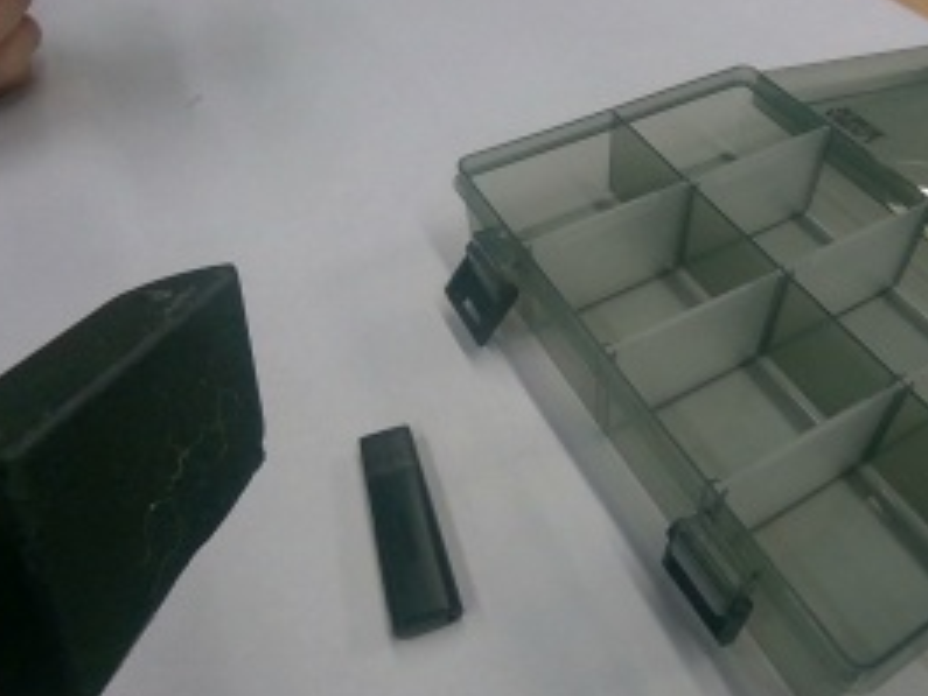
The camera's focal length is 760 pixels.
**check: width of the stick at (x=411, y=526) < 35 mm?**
Yes.

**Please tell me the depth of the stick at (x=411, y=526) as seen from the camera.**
20.8 cm.

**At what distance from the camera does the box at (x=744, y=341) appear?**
24.3 cm.

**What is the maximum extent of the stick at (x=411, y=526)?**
5.9 cm.

